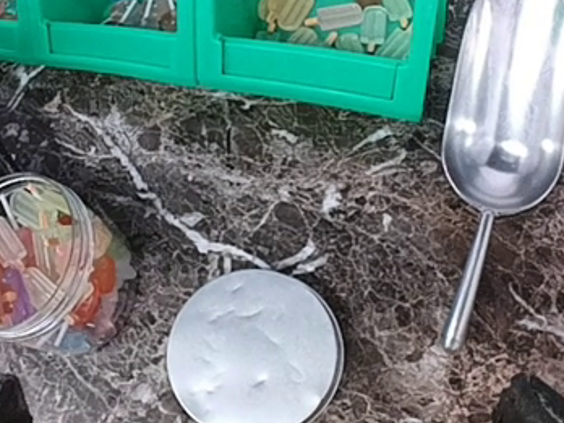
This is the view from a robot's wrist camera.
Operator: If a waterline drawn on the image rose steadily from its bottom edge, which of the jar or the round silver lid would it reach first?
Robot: The round silver lid.
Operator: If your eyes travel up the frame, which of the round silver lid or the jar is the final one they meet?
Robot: The jar.
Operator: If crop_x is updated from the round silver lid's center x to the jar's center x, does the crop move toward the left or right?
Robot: Left.
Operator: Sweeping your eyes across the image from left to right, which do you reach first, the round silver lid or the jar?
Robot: The jar.
